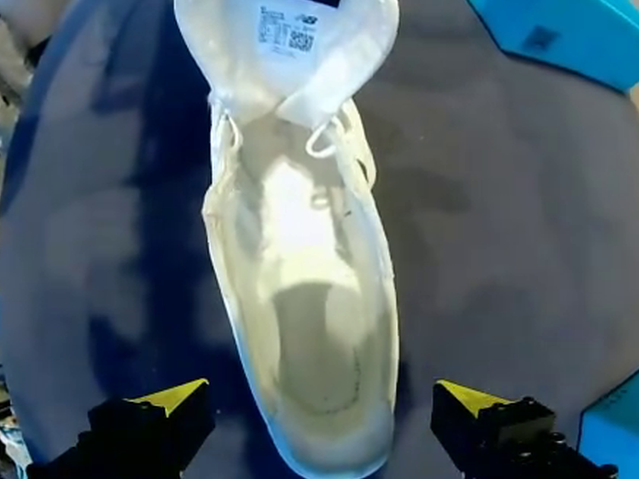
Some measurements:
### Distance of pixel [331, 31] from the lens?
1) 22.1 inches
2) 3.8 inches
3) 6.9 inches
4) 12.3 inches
2) 3.8 inches

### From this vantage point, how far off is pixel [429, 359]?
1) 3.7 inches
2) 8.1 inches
2) 8.1 inches

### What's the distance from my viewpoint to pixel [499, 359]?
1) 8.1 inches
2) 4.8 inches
1) 8.1 inches

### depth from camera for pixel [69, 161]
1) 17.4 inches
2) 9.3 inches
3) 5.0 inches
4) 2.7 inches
2) 9.3 inches

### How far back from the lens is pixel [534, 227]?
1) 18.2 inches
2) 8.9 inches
2) 8.9 inches

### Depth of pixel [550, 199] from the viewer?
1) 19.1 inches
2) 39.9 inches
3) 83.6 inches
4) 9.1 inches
4) 9.1 inches

